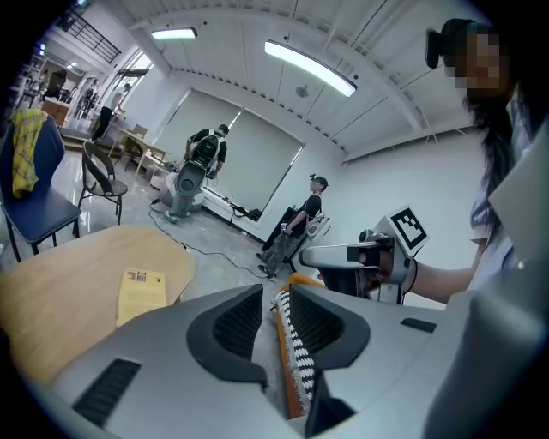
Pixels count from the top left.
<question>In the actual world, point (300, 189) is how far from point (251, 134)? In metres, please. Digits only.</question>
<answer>1.632</answer>
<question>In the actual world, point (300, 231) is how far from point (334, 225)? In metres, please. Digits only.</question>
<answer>0.620</answer>
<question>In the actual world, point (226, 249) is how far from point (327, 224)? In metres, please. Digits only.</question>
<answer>1.714</answer>
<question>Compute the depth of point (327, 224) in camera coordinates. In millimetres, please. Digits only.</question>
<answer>2206</answer>
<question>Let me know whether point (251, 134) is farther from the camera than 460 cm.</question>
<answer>no</answer>
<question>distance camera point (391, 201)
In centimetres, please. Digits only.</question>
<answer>122.2</answer>
